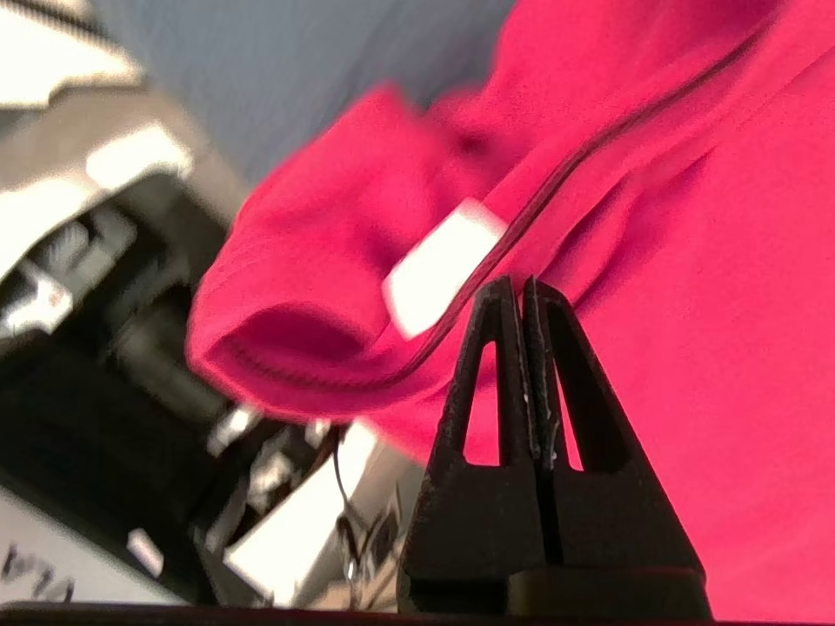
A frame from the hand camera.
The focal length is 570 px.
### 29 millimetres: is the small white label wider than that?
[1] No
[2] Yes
[1] No

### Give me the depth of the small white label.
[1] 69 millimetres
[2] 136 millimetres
[2] 136 millimetres

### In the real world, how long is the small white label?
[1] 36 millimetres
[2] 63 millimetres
[1] 36 millimetres

